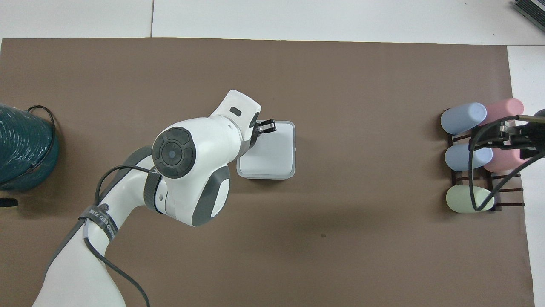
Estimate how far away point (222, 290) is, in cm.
82.4
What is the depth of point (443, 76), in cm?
92.3
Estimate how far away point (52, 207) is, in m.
0.851
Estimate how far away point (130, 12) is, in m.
0.945
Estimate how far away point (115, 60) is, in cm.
92.3
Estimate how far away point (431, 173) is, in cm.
88.1
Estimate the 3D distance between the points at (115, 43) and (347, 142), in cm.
79.4
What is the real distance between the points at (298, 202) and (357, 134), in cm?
27.5
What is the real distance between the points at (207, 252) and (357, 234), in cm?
43.9
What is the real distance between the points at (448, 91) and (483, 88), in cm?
10.7
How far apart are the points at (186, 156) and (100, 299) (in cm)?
19.6
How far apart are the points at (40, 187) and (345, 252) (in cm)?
91.0
